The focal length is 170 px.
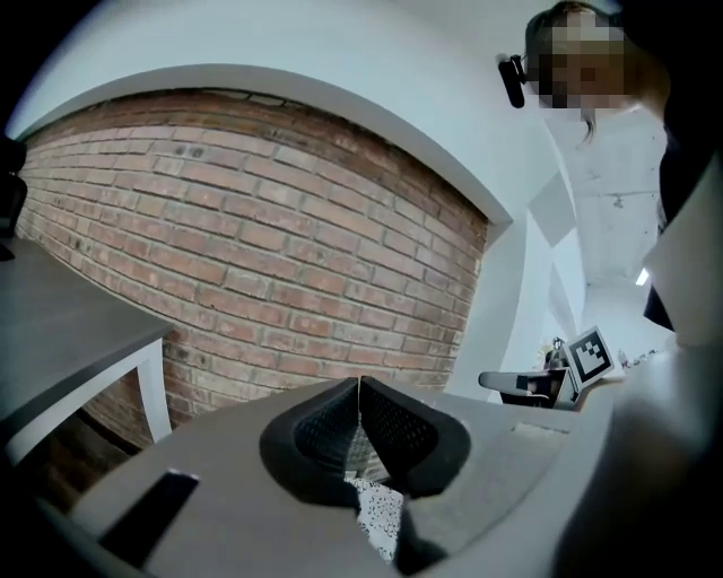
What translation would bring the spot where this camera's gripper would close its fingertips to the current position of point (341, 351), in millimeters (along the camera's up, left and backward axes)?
(-125, 66, -358)

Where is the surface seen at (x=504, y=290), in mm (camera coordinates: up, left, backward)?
(-5, -547, -544)

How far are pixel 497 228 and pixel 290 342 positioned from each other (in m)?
0.907

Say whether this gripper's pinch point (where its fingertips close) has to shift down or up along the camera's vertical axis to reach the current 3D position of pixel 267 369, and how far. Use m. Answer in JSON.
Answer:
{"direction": "down", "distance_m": 0.163}

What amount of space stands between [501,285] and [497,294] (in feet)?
0.126

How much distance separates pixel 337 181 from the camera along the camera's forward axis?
0.425m

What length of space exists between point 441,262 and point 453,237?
122 mm

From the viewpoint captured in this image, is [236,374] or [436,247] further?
[436,247]

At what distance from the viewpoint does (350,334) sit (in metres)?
0.475

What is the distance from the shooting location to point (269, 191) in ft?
1.208

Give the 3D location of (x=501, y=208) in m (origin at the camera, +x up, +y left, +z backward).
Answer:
(0.317, -0.541, -0.518)

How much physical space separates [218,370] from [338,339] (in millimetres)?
346

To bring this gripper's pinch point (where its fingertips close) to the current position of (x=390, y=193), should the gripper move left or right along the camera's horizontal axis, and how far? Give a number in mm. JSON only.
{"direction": "right", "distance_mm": 80}

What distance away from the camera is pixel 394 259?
505 millimetres

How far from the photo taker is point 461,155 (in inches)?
15.89

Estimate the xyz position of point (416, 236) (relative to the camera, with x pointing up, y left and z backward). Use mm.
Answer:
(172, -176, -526)

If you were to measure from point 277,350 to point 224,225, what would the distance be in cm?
34.7

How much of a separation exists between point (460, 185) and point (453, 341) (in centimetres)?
59.8

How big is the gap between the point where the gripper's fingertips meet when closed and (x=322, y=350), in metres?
0.377

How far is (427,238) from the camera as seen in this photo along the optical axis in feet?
1.784

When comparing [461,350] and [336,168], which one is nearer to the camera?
[336,168]

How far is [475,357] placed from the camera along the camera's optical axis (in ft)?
1.892

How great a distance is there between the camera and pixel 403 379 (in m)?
0.555

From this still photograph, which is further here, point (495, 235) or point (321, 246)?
point (495, 235)

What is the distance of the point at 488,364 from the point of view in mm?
520
